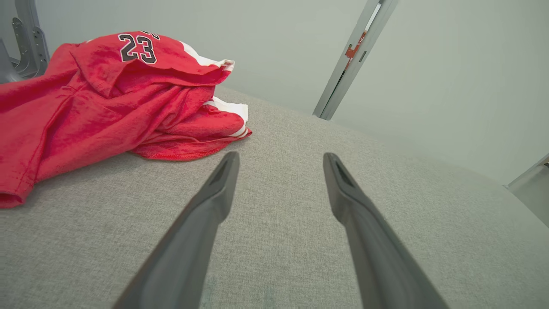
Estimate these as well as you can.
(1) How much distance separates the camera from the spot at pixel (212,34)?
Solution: ~64 cm
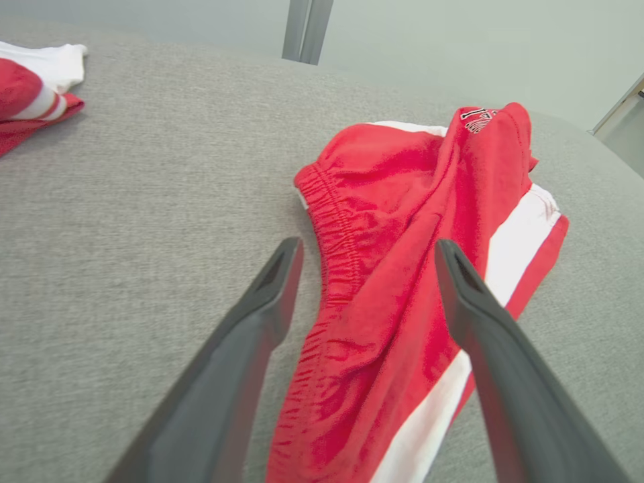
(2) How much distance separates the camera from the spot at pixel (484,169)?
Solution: ~21 cm
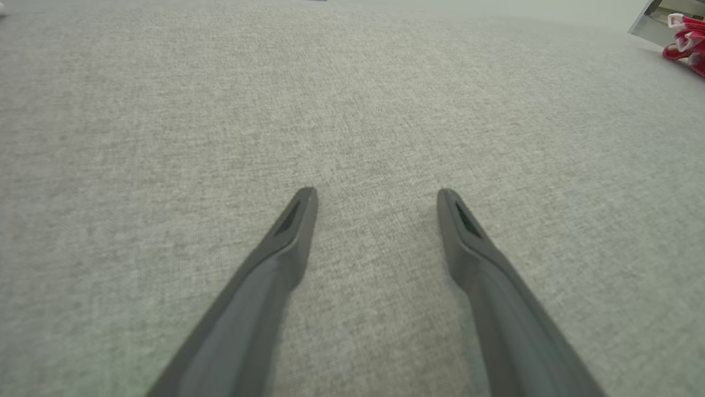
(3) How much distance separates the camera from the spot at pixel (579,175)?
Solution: ~13 cm
